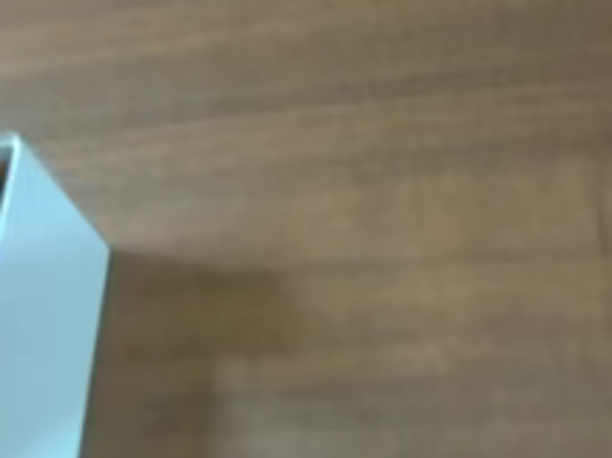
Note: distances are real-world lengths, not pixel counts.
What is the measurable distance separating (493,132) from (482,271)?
76mm

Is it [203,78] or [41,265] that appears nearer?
[41,265]

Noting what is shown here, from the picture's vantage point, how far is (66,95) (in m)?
0.53

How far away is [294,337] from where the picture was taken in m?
0.42

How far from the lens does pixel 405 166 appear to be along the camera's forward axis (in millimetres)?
454

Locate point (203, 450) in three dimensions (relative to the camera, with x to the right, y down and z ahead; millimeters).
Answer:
(-44, 94, 407)

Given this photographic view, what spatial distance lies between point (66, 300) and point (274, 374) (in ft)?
0.32

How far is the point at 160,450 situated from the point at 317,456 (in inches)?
2.74

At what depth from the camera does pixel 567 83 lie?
45.7 cm

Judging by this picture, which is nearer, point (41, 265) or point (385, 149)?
point (41, 265)

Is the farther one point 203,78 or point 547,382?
point 203,78

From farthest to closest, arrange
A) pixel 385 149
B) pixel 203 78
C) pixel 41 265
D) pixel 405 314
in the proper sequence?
pixel 203 78 > pixel 385 149 > pixel 405 314 > pixel 41 265

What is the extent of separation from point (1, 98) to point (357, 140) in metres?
0.22

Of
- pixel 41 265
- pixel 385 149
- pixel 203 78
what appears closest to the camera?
pixel 41 265

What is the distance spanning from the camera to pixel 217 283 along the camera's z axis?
0.45 meters

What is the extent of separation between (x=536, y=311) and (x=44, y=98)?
0.987ft

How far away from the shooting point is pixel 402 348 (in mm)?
409

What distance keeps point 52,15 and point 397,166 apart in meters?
0.25

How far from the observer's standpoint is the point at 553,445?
1.232 ft

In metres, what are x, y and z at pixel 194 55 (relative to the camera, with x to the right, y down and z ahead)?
(-0.063, -0.099, 0.520)

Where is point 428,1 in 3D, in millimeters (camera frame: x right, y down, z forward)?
(68, -126, 503)

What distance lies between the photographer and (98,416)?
424 mm

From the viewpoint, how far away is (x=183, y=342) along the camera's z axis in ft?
1.42
